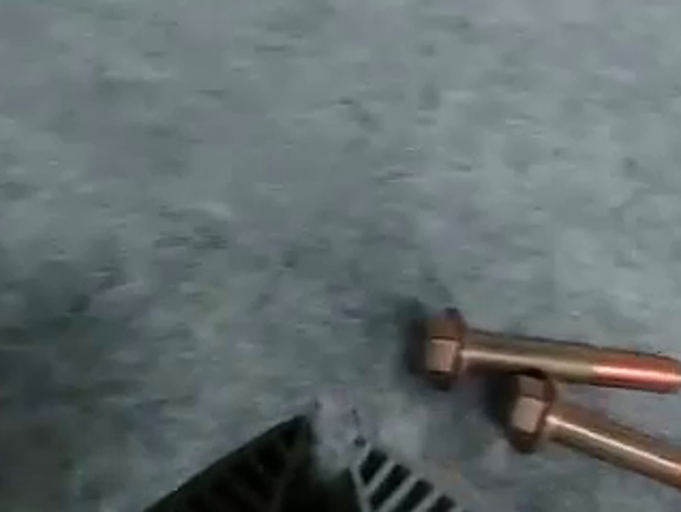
Q1. Next: point column 547, row 24 or point column 71, row 300, which is closer to the camera?
A1. point column 71, row 300

Q2. For point column 472, row 91 and point column 39, row 266, whose distance to the camera is larger?
A2. point column 472, row 91

Q3. How far into the scene is point column 225, row 80, counting from the camera? (in m) Just the number.
A3. 0.269

Q4. What distance separates point column 305, row 69 from the camera? (in m) Just the number.
A4. 0.278

Q5. Camera-to-point column 294, row 348 range? (in m) Just the number.
A5. 0.228

